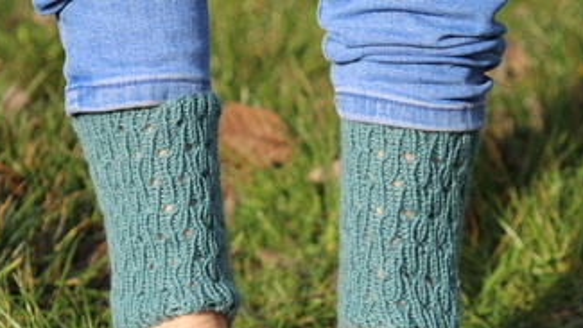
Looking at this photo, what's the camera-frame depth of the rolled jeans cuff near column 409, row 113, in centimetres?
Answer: 92.4cm
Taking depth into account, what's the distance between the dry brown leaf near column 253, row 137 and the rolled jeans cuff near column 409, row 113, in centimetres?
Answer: 49.5cm
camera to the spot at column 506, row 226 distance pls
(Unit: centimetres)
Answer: 130.4cm
